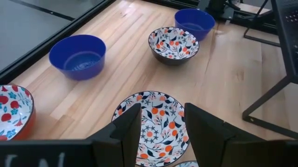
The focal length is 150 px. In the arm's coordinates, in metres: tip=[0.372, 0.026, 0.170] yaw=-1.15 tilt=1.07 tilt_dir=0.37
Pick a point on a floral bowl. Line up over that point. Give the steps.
Floral bowl: at (173, 44)
Where the gripper would land: (149, 162)
Error right in the picture ≈ 0.061 m
Error up in the picture ≈ 0.286 m
Picture right, in the arm's axes = (cos(yaw), sin(yaw)) = (cos(-1.15), sin(-1.15)) = (0.408, -0.913)
Picture up, in the arm's axes = (-sin(yaw), cos(yaw)) = (0.913, 0.408)
Move = error right × picture right + error up × picture up = 0.061 × (0.408, -0.913) + 0.286 × (0.913, 0.408) = (0.286, 0.061) m
Goal = tip + move = (0.372, 0.026) + (0.286, 0.061) = (0.658, 0.087) m
Distance to move = √(0.286² + 0.061²) = 0.292 m
Already lined up (within 0.02 m)? 0.292 ≥ 0.02, so no
